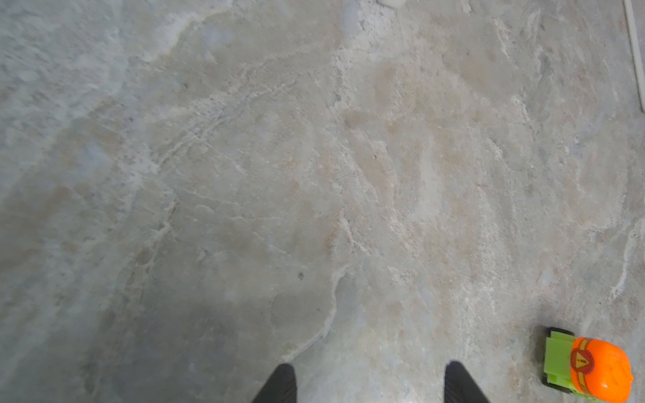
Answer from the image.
**Question:** From this vantage point, how far off is the point at [415, 388]? Tell me briefly.
**Answer:** The camera is 5.7 inches from the point at [415, 388].

**Question:** From this vantage point, how far off is the point at [220, 256]? Tell me briefly.
**Answer:** The camera is 5.0 inches from the point at [220, 256].

**Question:** From this vantage point, how far off is the point at [232, 10]? Tell me briefly.
**Answer:** The camera is 5.6 inches from the point at [232, 10].

**Question:** From this vantage point, how far off is the point at [227, 265]? Tell me briefly.
**Answer:** The camera is 5.0 inches from the point at [227, 265].

**Question:** From this vantage point, how far off is the point at [136, 256]? Tell me briefly.
**Answer:** The camera is 4.7 inches from the point at [136, 256].

**Question:** From this vantage point, how far off is the point at [145, 287]? Tell me briefly.
**Answer:** The camera is 4.7 inches from the point at [145, 287].

**Question:** What is the Euclidean distance between the point at [232, 10] and the point at [227, 265]? Tell me briefly.
**Answer:** It comes to 3.8 inches.

**Question:** Tell me how far into the scene the point at [70, 171] sits, measured from the camera. Tell me briefly.
**Answer:** 4.6 inches, roughly.

